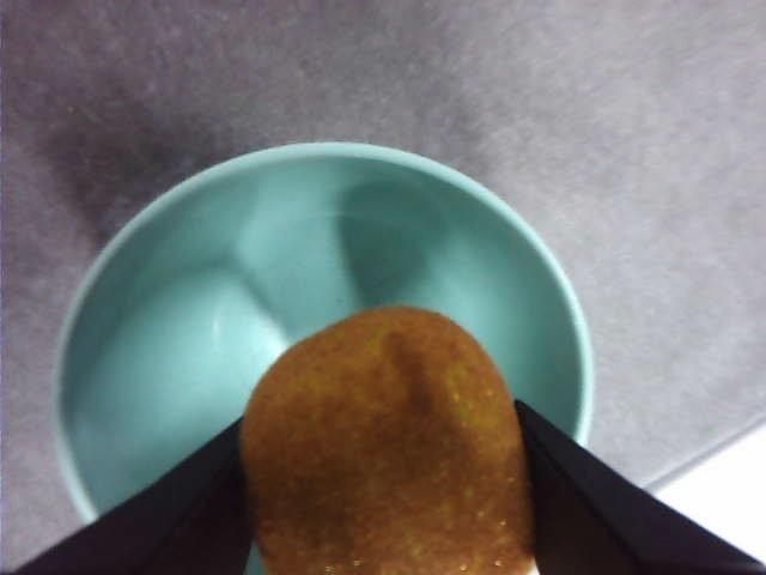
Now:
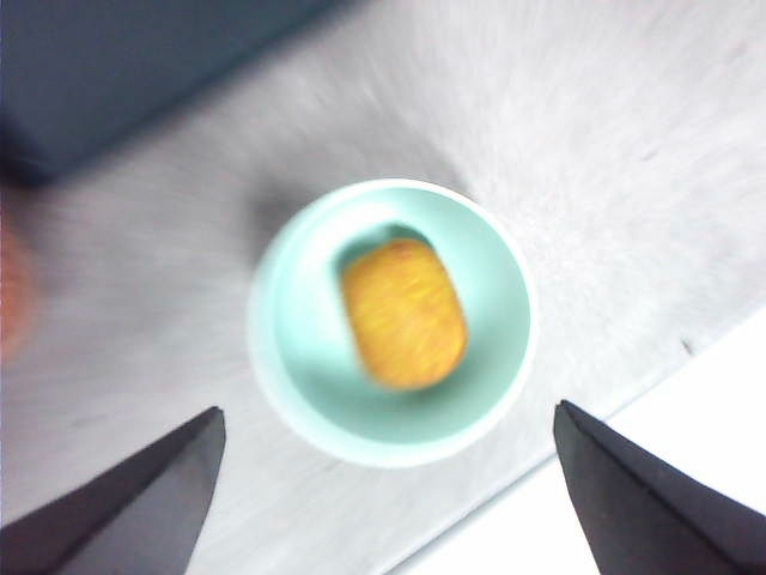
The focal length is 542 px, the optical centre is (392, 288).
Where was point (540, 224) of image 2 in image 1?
[589, 203]
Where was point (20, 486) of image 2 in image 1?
out of view
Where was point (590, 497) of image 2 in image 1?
on the gripper
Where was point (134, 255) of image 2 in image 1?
out of view
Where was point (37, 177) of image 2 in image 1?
out of view
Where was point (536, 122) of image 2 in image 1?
[606, 24]
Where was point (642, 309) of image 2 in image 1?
[724, 340]
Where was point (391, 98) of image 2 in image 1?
out of view
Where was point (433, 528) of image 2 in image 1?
out of view
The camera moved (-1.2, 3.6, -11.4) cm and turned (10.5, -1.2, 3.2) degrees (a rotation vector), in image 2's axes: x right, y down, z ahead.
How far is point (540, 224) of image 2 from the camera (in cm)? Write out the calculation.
Same point in image 1: (589, 203)
Lens distortion: small
With the camera's turn undone = (589, 203) rotated by (-10.5, 1.2, -3.2) degrees = (597, 292)
Disparity in y = 292 − 224 = 68 px
Pixels from centre = 292 − 288 = 4 px
Depth = (focal length × move down − pixels from centre × move ahead) / disparity = (542 × 3.6 − 4 × (-11.4)) / 68 = (1951.2 − (-45.6)) / 68 = 1996.8 / 68 = 29.4 cm
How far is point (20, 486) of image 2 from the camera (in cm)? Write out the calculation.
Same point in image 1: out of view, so can't triangulate
Estimated depth ≈ 27.3 cm
